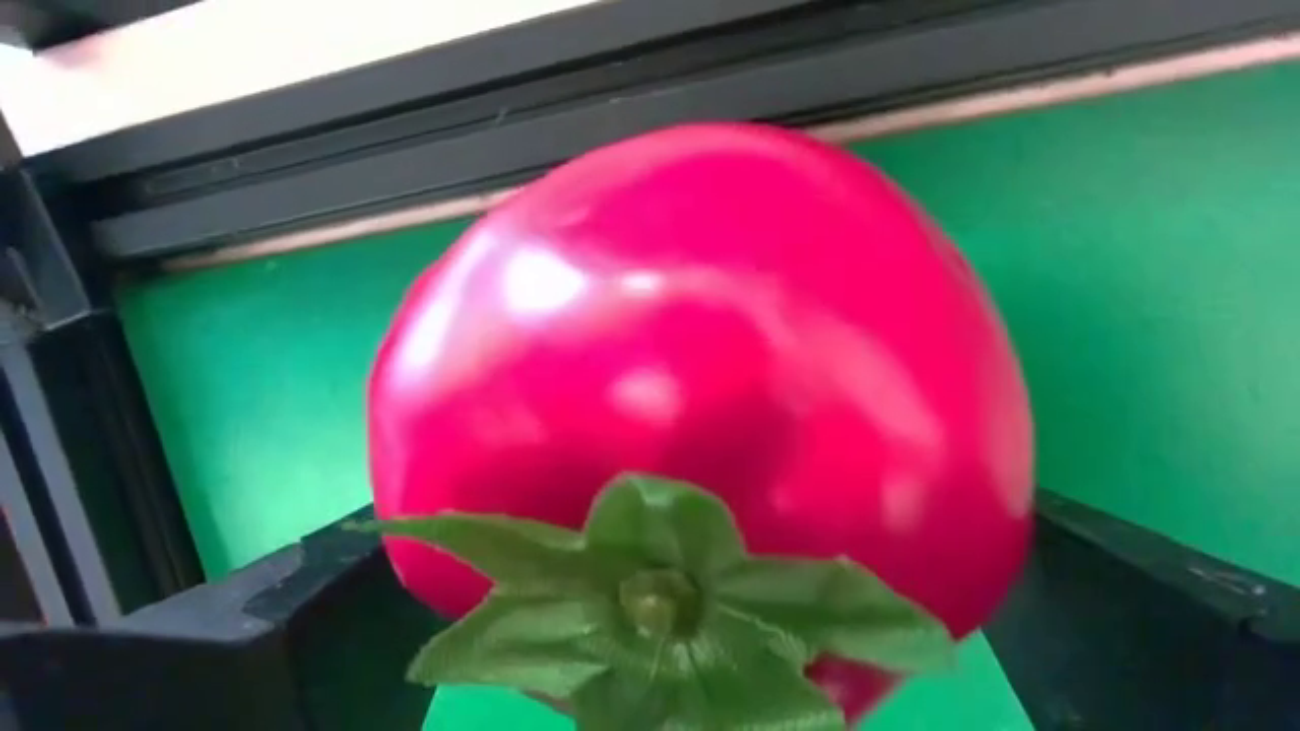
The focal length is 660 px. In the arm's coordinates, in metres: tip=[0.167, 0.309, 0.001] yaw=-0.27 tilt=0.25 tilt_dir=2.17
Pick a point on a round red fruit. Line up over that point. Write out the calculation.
Round red fruit: at (701, 396)
Spot straight below the gripper: (716, 486)
Offset right in the picture ≈ 0.004 m
Offset up in the picture ≈ 0.026 m
Picture right, in the arm's axes = (cos(yaw), sin(yaw)) = (cos(-0.27), sin(-0.27)) = (0.964, -0.267)
Picture up, in the arm's axes = (-sin(yaw), cos(yaw)) = (0.267, 0.964)
Move = offset right × picture right + offset up × picture up = 0.004 × (0.964, -0.267) + 0.026 × (0.267, 0.964) = (0.011, 0.024) m
Target = tip + move = (0.167, 0.309) + (0.011, 0.024) = (0.178, 0.333) m
Length of the move = √(0.011² + 0.024²) = 0.026 m
Already lined up (within 0.02 m)? 0.026 ≥ 0.02, so no
